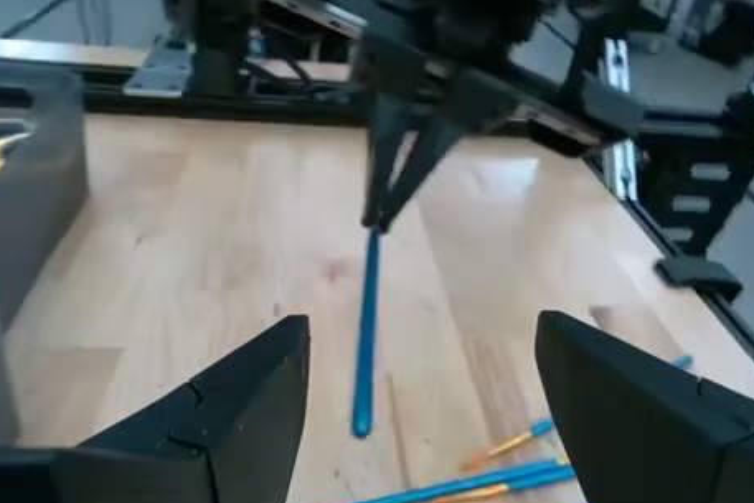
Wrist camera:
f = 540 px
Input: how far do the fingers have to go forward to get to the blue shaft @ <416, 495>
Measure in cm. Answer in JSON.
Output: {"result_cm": 8}
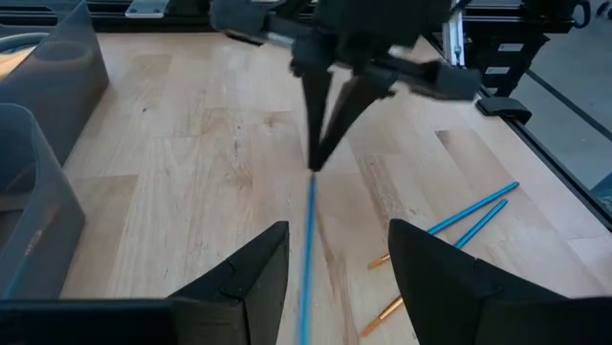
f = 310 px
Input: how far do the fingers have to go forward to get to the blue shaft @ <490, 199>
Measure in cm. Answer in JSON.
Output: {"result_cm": 14}
